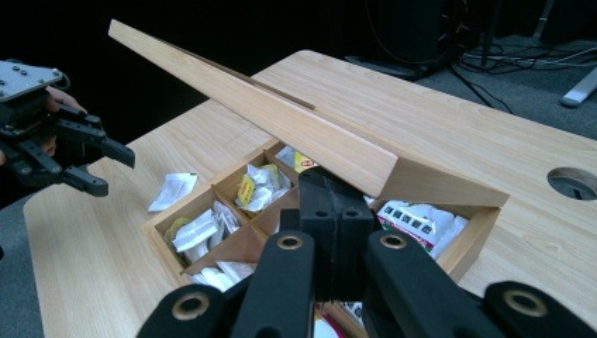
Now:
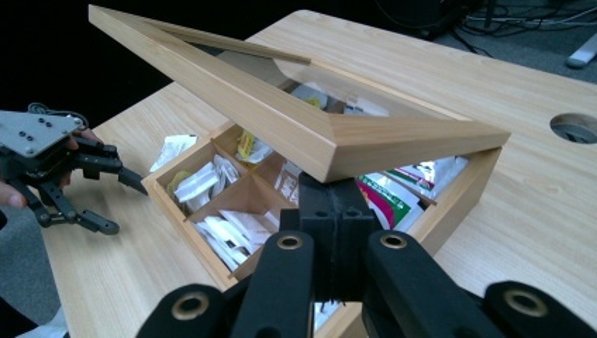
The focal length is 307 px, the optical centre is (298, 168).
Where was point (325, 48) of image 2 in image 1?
[327, 90]
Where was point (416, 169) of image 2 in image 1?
[415, 228]
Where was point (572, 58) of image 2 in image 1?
[566, 97]
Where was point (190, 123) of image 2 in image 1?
[192, 160]
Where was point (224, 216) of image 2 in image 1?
[221, 267]
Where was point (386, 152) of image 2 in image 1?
moved
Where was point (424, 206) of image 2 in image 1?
hidden
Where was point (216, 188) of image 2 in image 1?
[214, 238]
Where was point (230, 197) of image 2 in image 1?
[228, 248]
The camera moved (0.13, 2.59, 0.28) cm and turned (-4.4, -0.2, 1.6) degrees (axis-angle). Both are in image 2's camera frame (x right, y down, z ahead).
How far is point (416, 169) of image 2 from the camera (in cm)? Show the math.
In image 1: (415, 228)
Lens distortion: small
Without the rotation = (415, 228) rotated by (4.4, 0.2, -1.6) degrees = (416, 201)
Parallax in y = 201 - 169 = 32 px
Pixels from centre = 201 - 168 = 33 px
Depth = (focal length × move down - pixels from centre × move ahead) / parallax = (307 × 2.59 - 33 × 0.28) / 32 = (795.13 - 9.24) / 32 = 785.89 / 32 = 24.6 cm
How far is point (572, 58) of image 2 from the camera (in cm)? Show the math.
In image 1: (566, 97)
Lens distortion: small
Without the rotation = (566, 97) rotated by (4.4, 0.2, -1.6) degrees = (571, 64)
Parallax in y = 64 - 58 = 6 px, too small to triangulate
Estimated depth ≈ 134.7 cm
